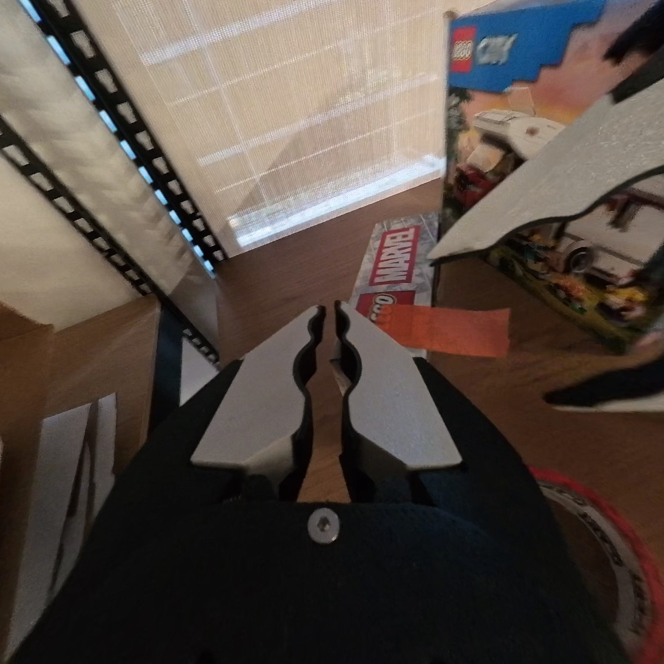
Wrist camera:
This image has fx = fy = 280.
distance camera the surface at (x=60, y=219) Roughly 38.9 cm.
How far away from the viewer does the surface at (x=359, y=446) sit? Roughly 7.0 cm.
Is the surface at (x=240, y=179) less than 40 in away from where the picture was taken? Yep.
